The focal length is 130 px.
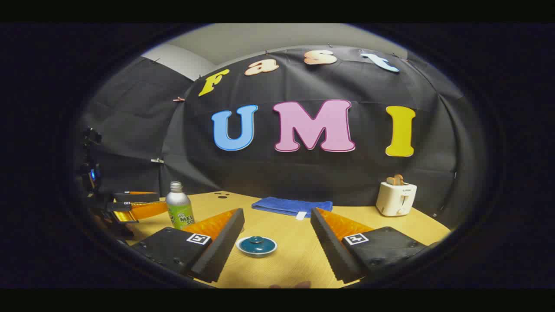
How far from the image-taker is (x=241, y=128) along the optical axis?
26.25 inches

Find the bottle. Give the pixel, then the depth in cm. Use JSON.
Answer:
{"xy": [179, 211], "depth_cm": 21.7}

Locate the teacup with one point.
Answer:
(256, 246)

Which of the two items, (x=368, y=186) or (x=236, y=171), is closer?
(x=368, y=186)

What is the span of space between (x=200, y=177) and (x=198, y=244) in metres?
0.913

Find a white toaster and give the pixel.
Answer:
[395, 198]

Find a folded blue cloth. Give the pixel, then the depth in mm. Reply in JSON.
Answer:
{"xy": [292, 206], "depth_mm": 613}

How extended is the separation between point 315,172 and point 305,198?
15.9 centimetres

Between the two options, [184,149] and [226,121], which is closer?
[226,121]

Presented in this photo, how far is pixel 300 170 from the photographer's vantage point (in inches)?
23.98

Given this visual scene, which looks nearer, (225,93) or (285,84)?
(285,84)

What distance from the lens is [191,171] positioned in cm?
82.2

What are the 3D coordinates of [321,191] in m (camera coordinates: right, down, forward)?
(0.208, 0.136, 0.593)

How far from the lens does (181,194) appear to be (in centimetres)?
23.9

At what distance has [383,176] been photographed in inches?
17.37

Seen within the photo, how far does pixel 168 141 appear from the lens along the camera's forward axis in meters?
0.719

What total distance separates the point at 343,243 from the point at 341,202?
1.910ft

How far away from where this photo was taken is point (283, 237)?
1.115 feet

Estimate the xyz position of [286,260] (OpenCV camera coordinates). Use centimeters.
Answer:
(2.0, 24.3, 21.9)

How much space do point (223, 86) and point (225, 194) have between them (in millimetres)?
798

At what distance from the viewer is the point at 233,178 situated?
0.773m
